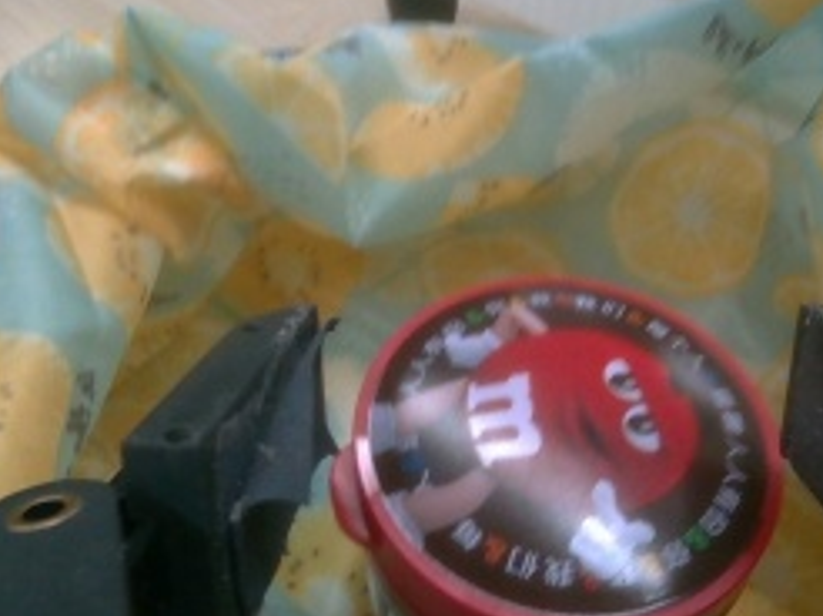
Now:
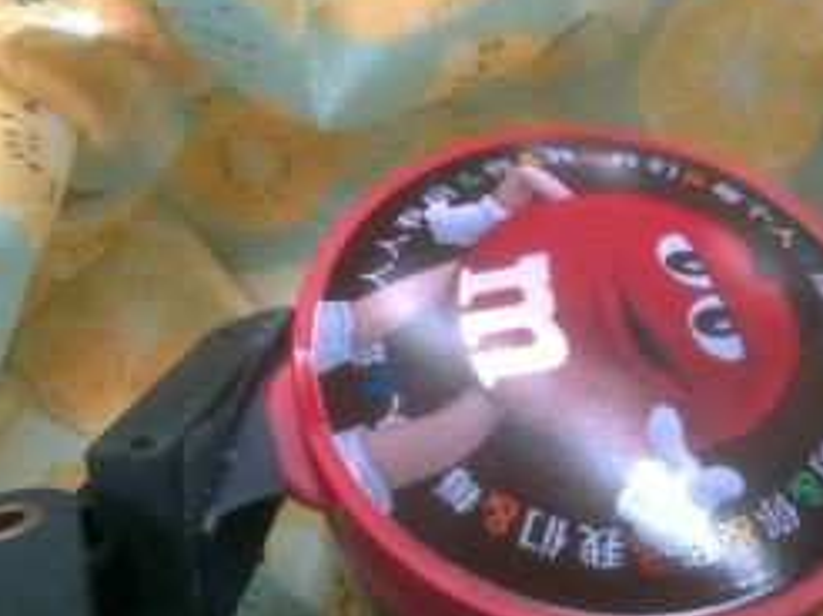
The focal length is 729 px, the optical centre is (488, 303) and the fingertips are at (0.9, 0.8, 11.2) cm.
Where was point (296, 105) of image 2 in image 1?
[334, 227]
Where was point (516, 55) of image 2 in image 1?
[510, 192]
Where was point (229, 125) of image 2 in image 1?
[268, 238]
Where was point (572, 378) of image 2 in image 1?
[543, 462]
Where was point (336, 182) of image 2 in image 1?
[358, 287]
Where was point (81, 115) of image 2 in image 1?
[171, 236]
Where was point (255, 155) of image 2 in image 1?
[289, 263]
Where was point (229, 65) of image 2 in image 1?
[284, 197]
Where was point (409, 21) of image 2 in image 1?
[427, 166]
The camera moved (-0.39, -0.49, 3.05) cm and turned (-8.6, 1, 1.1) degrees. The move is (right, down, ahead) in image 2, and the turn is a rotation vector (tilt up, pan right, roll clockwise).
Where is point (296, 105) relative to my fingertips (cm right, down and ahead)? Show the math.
Same point in image 1: (334, 227)
Lens distortion: small
Corrected for the turn = (334, 227) rotated by (8.6, -1, -1.1) degrees = (314, 116)
Parallax in x = 314 − 296 = 18 px
Pixels from centre = 314 − 488 = -174 px
Depth = (focal length × move right − pixels from centre × move ahead) ÷ parallax = (729 × (-0.39) − (-174) × 3.05) ÷ 18 = (-284.31 − (-530.7)) ÷ 18 = 246.39 ÷ 18 = 13.7 cm
Right of the camera = (x − centre x) × depth ÷ focal length = (296 − 488) × 13.7 ÷ 729 = -3.6 cm
Down from the camera = (y − centre y) × depth ÷ focal length = (105 − 303) × 13.7 ÷ 729 = -3.7 cm
From the fingertips = (right, down, depth) − fingertips = (-3.6, -3.7, 13.7) − (0.9, 0.8, 11.2) = (-4.5, -4.5, 2.5) cm
Between the fingers? no
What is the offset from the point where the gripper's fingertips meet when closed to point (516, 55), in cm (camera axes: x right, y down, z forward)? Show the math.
Same point in image 1: (510, 192)
Lens distortion: small, but the shift is too small to rely on once the turn is undone
Depth ≈ 13.9 cm
Right of the camera = (x − centre x) × depth ÷ focal length = (516 − 488) × 13.9 ÷ 729 = 0.5 cm
Down from the camera = (y − centre y) × depth ÷ focal length = (55 − 303) × 13.9 ÷ 729 = -4.7 cm
From the fingertips = (right, down, depth) − fingertips = (0.5, -4.7, 13.9) − (0.9, 0.8, 11.2) = (-0.4, -5.5, 2.7) cm
Between the fingers? no
